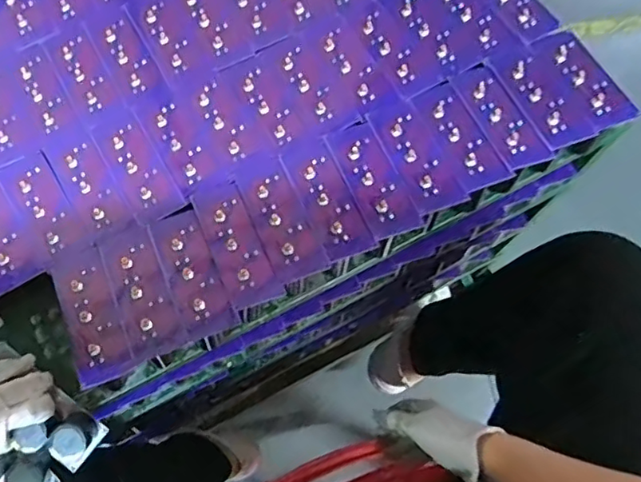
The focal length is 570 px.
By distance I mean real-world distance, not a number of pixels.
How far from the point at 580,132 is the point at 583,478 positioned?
35.8cm

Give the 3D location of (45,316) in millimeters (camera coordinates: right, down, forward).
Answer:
(-300, 82, 580)

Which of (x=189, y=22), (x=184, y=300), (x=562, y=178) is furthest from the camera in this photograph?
(x=562, y=178)

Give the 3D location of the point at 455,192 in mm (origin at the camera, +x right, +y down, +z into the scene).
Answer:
(132, -48, 622)

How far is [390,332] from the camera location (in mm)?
1083

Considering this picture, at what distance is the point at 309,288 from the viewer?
2.027 ft

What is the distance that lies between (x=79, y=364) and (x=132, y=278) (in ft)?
0.325

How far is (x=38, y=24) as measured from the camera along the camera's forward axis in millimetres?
660

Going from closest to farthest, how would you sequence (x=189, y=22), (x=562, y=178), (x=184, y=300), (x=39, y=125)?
1. (x=184, y=300)
2. (x=39, y=125)
3. (x=189, y=22)
4. (x=562, y=178)

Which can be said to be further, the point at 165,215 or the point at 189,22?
the point at 189,22

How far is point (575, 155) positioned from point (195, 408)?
2.089ft

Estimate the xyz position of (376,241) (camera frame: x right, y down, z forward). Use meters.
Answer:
(0.052, 0.001, 0.587)

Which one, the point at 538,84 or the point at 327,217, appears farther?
the point at 538,84

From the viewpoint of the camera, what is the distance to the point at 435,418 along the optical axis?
1.952 ft

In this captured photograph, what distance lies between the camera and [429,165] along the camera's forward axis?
0.632 metres

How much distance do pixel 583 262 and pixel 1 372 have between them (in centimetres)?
66.9

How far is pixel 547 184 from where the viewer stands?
0.791 metres

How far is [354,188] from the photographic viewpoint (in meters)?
0.614

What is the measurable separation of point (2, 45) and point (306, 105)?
36.3 cm

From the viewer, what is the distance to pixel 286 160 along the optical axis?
2.045 feet

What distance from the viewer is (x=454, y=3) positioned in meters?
0.740

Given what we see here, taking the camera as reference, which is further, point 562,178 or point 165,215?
point 562,178

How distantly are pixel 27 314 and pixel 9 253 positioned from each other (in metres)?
0.077
